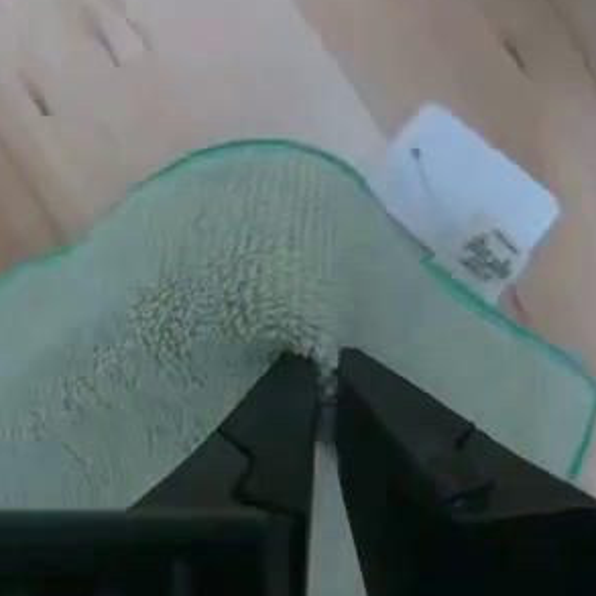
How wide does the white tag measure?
Roughly 3.5 cm
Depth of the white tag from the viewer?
Roughly 18.9 cm
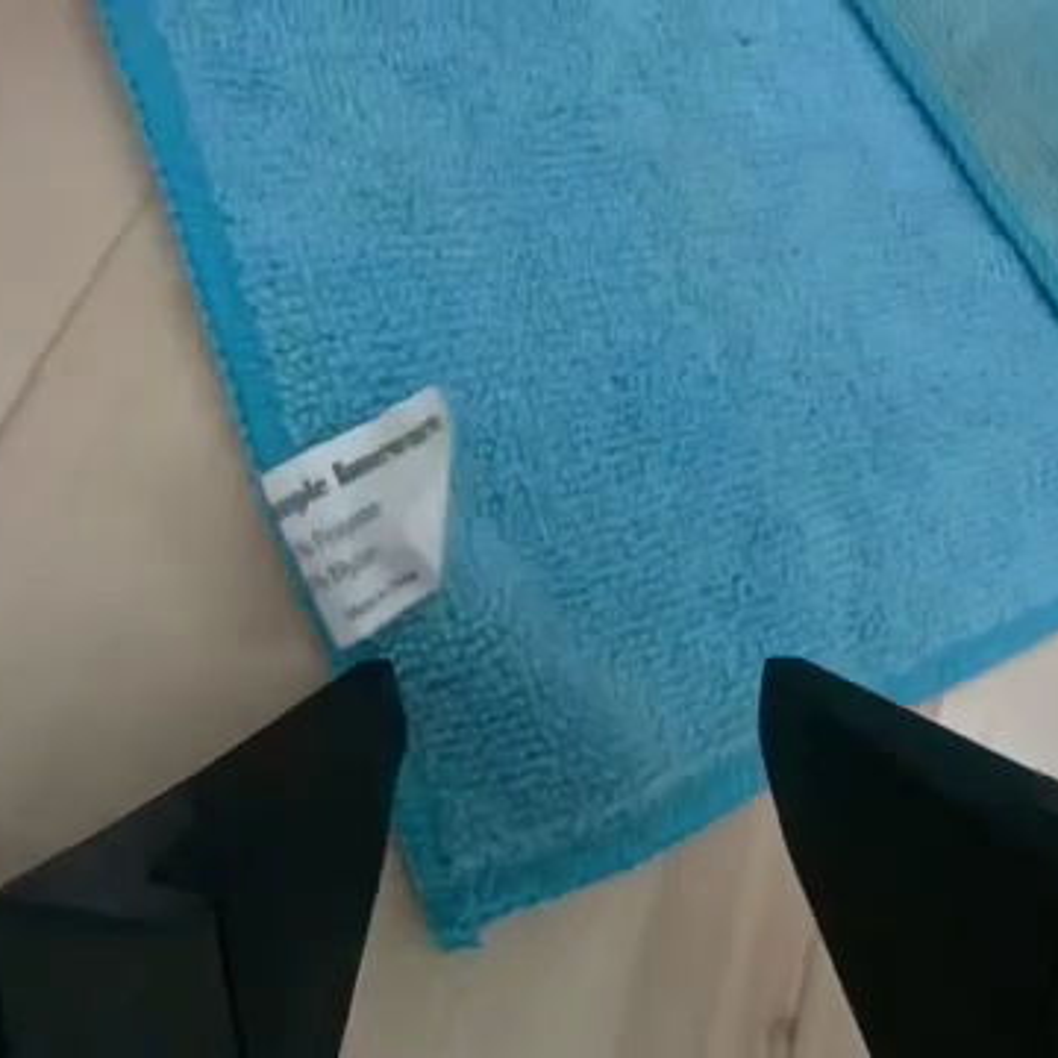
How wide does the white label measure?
Roughly 2.1 cm
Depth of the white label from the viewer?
Roughly 10.6 cm
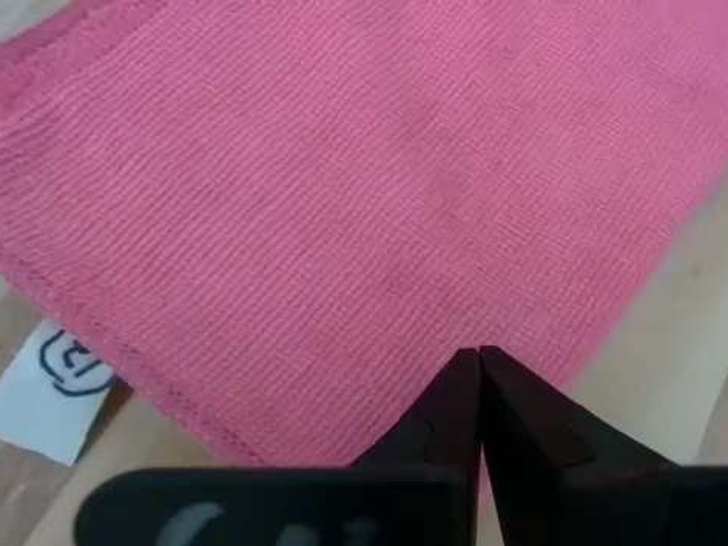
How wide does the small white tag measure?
Roughly 2.3 cm
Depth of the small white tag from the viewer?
Roughly 11.1 cm
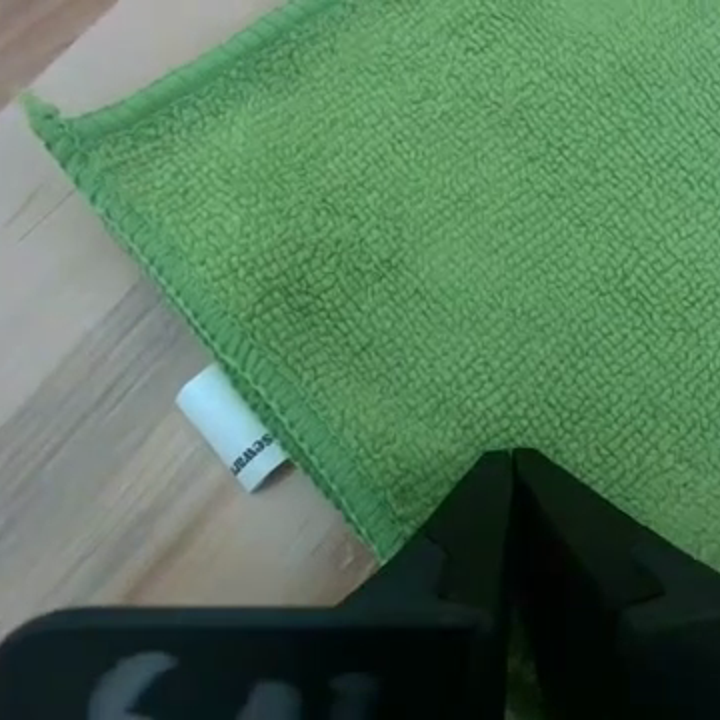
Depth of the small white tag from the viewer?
Roughly 10.8 cm
